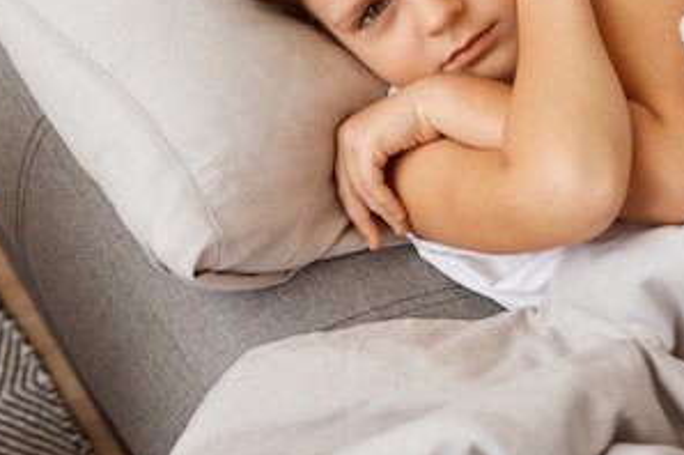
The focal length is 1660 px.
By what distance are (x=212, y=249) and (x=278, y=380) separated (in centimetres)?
12

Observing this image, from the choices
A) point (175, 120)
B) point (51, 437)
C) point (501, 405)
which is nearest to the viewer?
point (501, 405)

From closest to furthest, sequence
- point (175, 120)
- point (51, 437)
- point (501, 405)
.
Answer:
point (501, 405) < point (175, 120) < point (51, 437)

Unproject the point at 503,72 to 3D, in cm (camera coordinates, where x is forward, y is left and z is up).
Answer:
(132, -13, 12)

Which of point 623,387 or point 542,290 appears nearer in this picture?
point 623,387

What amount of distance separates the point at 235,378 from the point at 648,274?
0.30 metres

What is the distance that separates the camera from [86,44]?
129 cm

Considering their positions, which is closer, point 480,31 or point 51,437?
point 480,31

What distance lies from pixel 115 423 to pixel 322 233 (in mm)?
299

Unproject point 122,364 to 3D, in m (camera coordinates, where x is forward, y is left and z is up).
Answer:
(1.36, 0.18, -0.11)

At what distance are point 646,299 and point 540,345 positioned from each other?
91mm

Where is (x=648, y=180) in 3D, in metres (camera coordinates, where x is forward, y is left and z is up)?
(1.20, -0.22, 0.03)

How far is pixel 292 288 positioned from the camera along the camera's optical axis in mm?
1302

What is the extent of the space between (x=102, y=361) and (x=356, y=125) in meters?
0.32

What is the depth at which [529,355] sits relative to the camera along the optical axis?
120 centimetres

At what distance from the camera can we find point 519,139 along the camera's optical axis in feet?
3.90

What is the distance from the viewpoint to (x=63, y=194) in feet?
4.60

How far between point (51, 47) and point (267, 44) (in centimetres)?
17

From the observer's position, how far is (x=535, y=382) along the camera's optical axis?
107 centimetres

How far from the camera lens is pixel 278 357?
118cm

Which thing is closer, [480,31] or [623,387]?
[623,387]

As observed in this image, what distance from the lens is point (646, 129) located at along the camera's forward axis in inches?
47.7

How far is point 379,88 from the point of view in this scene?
1.34 metres
